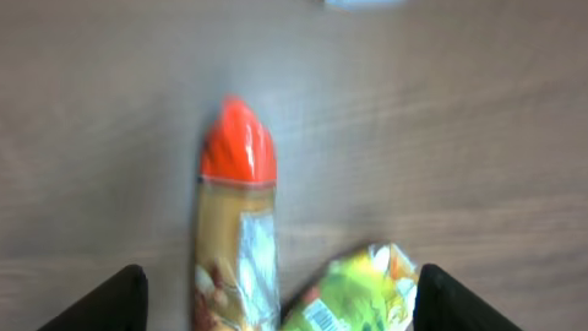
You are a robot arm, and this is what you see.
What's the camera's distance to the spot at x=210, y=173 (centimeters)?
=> 31.8 cm.
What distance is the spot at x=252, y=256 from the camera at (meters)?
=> 0.298 m.
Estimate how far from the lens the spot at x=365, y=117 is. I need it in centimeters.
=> 38.6 cm.
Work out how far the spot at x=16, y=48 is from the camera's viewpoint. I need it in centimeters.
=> 31.6 cm.
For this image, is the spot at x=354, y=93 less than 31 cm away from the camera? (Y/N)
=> N.
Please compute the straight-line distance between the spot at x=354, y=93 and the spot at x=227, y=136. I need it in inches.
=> 5.8 in.
